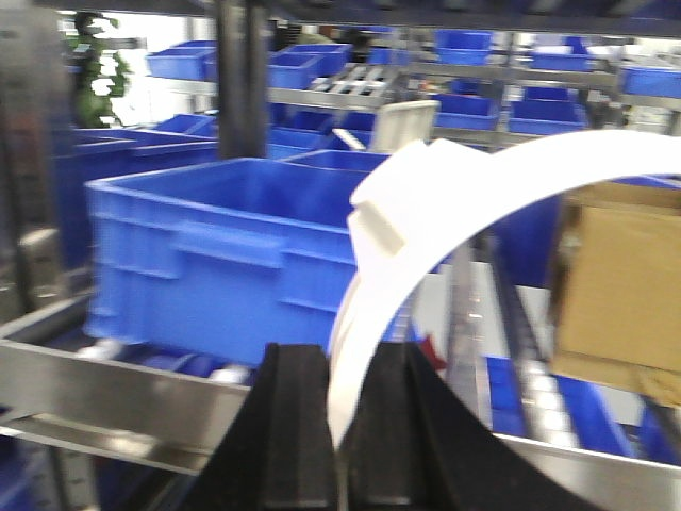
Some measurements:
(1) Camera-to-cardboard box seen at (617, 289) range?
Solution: 53.4 cm
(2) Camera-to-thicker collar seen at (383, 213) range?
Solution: 11.9 cm
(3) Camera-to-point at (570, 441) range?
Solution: 48.9 cm
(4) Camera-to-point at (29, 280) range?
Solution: 67.5 cm
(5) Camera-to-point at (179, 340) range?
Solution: 56.3 cm
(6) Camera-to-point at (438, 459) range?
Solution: 7.5 cm
